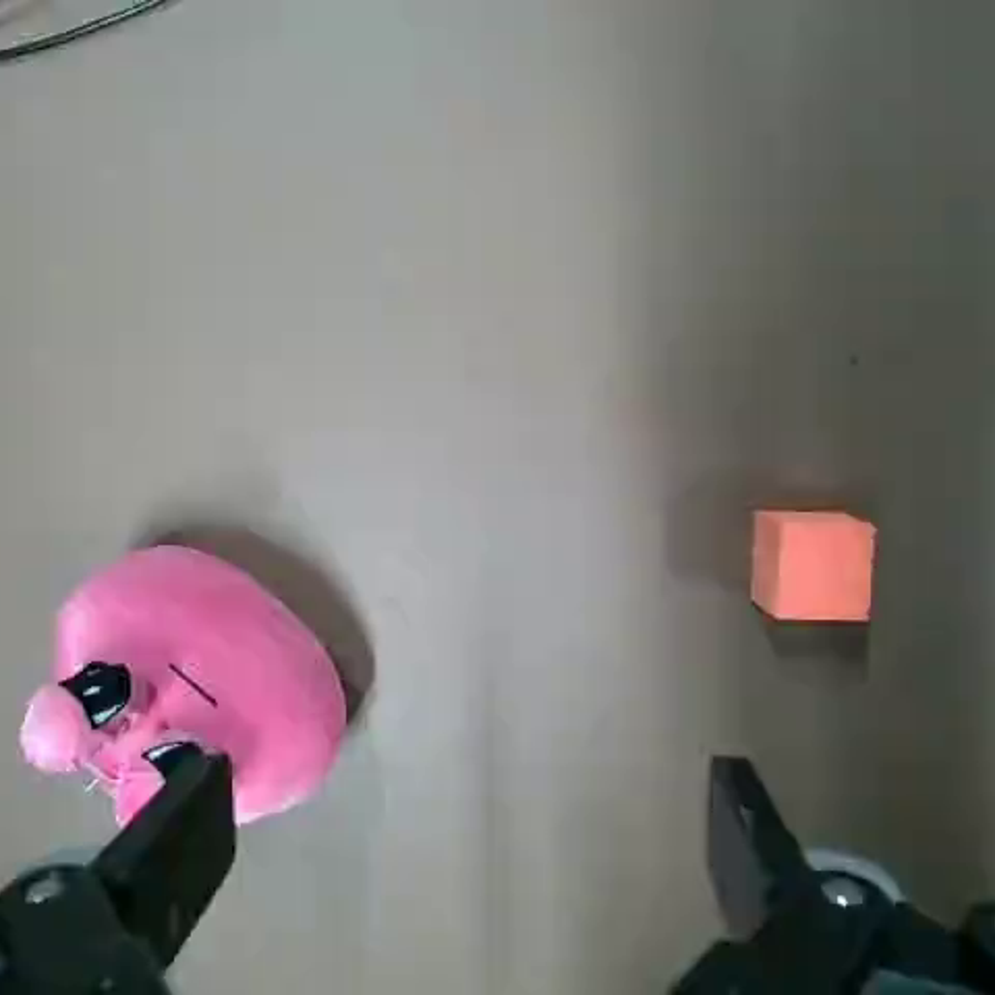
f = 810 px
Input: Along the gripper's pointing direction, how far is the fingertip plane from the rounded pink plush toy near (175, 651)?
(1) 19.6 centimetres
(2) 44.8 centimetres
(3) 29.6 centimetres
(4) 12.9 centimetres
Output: 3
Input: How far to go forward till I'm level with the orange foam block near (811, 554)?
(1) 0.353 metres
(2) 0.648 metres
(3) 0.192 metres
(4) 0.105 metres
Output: 1
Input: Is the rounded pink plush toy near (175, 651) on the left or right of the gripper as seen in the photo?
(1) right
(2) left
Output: 2
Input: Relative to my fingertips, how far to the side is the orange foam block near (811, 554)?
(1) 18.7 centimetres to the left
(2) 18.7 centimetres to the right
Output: 2
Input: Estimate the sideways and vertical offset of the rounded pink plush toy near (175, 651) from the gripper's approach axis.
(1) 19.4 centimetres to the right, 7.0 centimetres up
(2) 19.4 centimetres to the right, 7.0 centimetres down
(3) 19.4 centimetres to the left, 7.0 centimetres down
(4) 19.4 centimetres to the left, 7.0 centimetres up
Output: 3
